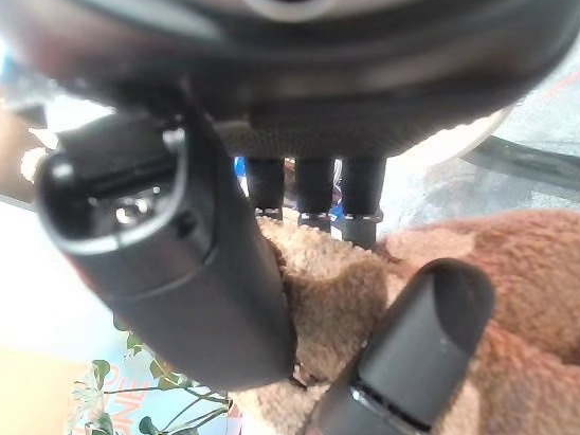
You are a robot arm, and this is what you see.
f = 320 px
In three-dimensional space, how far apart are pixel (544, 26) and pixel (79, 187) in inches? Best guess: 3.2 inches.
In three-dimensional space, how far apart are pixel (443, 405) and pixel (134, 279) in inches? Best guess: 3.1 inches.
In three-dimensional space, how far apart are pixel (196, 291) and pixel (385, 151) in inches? Best guess: 2.3 inches.
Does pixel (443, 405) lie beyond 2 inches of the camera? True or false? true
